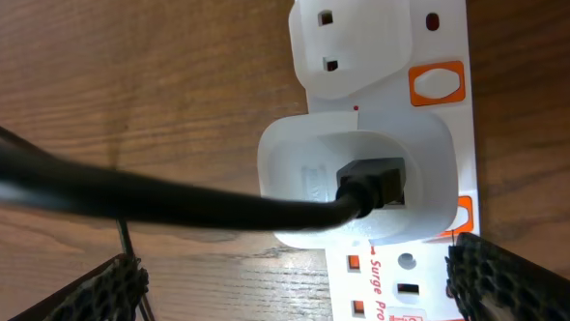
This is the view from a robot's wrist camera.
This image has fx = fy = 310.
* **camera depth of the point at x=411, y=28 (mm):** 118
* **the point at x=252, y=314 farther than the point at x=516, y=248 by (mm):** 54
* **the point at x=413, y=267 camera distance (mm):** 134
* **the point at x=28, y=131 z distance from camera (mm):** 241
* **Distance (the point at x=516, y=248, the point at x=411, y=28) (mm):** 111
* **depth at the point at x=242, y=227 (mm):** 39
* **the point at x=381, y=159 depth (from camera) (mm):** 97
